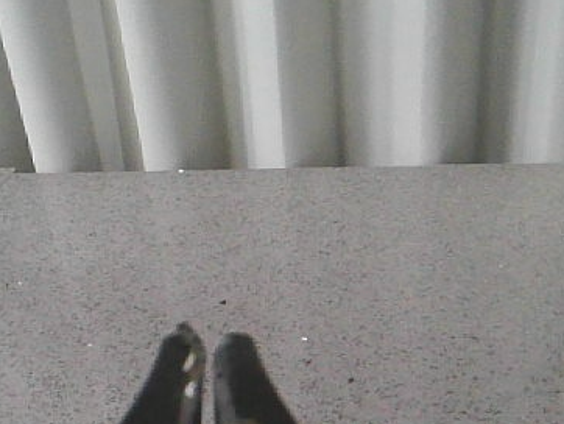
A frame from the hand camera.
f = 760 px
Q: Find the depth of the spot at pixel column 59, row 293. Report lengths in millimetres.
A: about 604 mm
Q: Say which is more distant from the camera: the spot at pixel column 116, row 5 or the spot at pixel column 271, row 337.
A: the spot at pixel column 116, row 5
Q: checking depth order, the spot at pixel column 488, row 237 or the spot at pixel column 418, row 173 nearer the camera?
A: the spot at pixel column 488, row 237
Q: Tell me how far into the scene the spot at pixel column 331, row 38 sits, measured from the camera. Report lengths in millimetres.
A: about 702 mm
Q: Where along the depth axis is the spot at pixel column 379, row 245, counting from the camera in millimetres?
A: about 628 mm
Q: Length of the straight line joining the spot at pixel column 379, row 245 and the spot at pixel column 116, row 5 in millimetres?
A: about 333 mm
